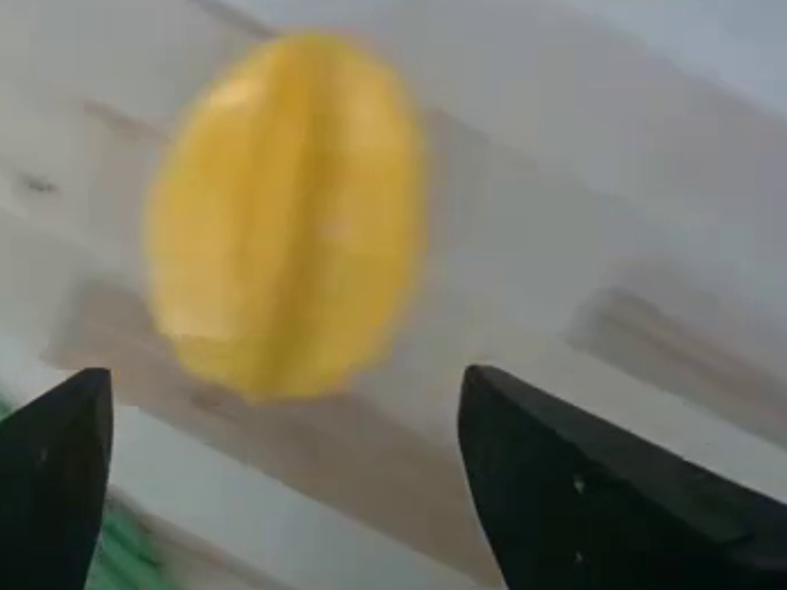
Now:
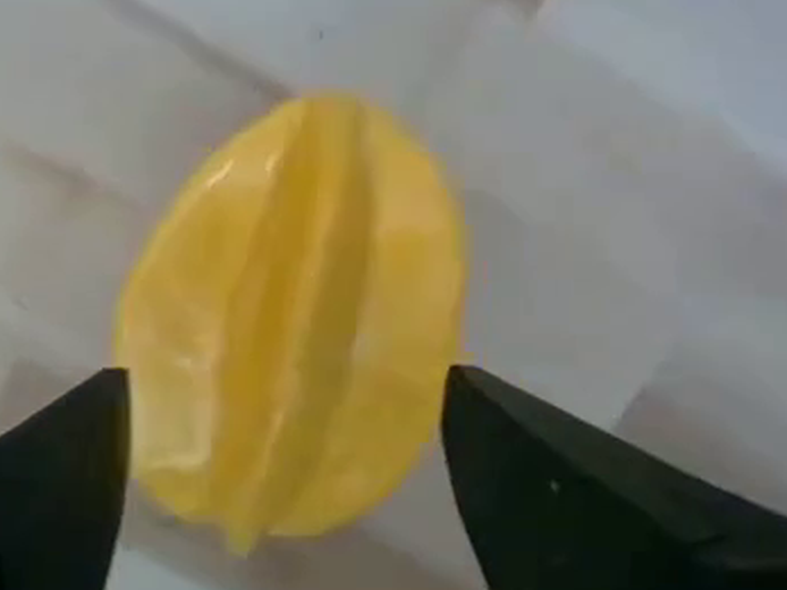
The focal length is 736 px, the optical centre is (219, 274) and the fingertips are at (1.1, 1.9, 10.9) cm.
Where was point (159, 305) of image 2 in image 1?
[181, 206]
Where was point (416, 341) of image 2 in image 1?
[380, 229]
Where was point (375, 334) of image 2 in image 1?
[347, 224]
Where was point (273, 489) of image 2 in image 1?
[275, 356]
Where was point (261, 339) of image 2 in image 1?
[258, 231]
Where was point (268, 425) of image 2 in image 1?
[267, 300]
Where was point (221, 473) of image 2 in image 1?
[232, 343]
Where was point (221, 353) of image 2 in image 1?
[228, 245]
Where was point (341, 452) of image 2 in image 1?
[328, 320]
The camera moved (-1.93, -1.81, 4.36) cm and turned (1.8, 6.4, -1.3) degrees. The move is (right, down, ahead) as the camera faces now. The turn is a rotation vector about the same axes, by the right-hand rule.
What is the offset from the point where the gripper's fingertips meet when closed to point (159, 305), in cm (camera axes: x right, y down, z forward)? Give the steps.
Match in image 1: (181, 206)
Lens distortion: small
With the camera's turn undone = (181, 206) rotated by (-1.8, -6.4, 1.3) degrees = (99, 227)
Disparity in y = 227 - 305 = -78 px
Pixels from centre = 227 - 274 = -47 px
Depth = (focal length × move down - pixels from centre × move ahead) / disparity = (736 × (-1.81) - (-47) × 4.36) / (-78) = (-1332.16 - (-204.92)) / (-78) = -1127.24 / (-78) = 14.5 cm
Right of the camera = (x - centre x) × depth / focal length = (159 - 219) × 14.5 / 736 = -1.2 cm
Down from the camera = (y - centre y) × depth / focal length = (305 - 274) × 14.5 / 736 = 0.6 cm
From the fingertips = (right, down, depth) - fingertips = (-1.2, 0.6, 14.5) - (1.1, 1.9, 10.9) = (-2.3, -1.3, 3.6) cm
Between the fingers? no
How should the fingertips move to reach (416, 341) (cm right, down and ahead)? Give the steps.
Match in image 1: (380, 229)
Lens distortion: small
With the camera's turn undone = (380, 229) rotated by (-1.8, -6.4, 1.3) degrees = (296, 255)
Disparity in x = 296 - 416 = -120 px
Pixels from centre = 296 - 219 = 77 px
Depth = (focal length × move right - pixels from centre × move ahead) / disparity = (736 × (-1.93) - 77 × 4.36) / (-120) = (-1420.48 - 335.72) / (-120) = -1756.2 / (-120) = 14.6 cm
Right of the camera = (x - centre x) × depth / focal length = (416 - 219) × 14.6 / 736 = 3.9 cm
Down from the camera = (y - centre y) × depth / focal length = (341 - 274) × 14.6 / 736 = 1.3 cm
From the fingertips = (right, down, depth) - fingertips = (3.9, 1.3, 14.6) - (1.1, 1.9, 10.9) = (2.8, -0.6, 3.7) cm
Between the fingers? no
